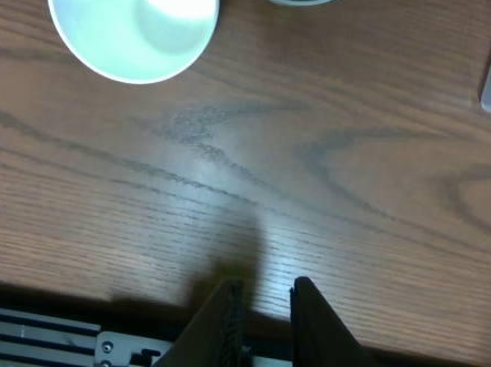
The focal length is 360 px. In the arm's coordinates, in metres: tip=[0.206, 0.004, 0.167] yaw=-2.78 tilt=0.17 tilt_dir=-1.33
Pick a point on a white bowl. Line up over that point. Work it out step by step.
White bowl: pixel (136, 13)
Spot straight below the gripper: (252, 144)
Gap right in the picture: about -0.075 m
Gap up in the picture: about 0.089 m
Picture right, in the arm's axes = (cos(yaw), sin(yaw)) = (cos(-2.78), sin(-2.78)) = (-0.935, -0.354)
Picture up, in the arm's axes = (-sin(yaw), cos(yaw)) = (0.354, -0.935)
Move = gap right * picture right + gap up * picture up = -0.075 * (-0.935, -0.354) + 0.089 * (0.354, -0.935) = (0.102, -0.057) m
New position = tip + move = (0.206, 0.004) + (0.102, -0.057) = (0.308, -0.053) m
Distance to move = sqrt(0.102^2 + (-0.057)^2) = 0.117 m
Lined up before the move (within 0.02 m)? 0.117 >= 0.02, so no
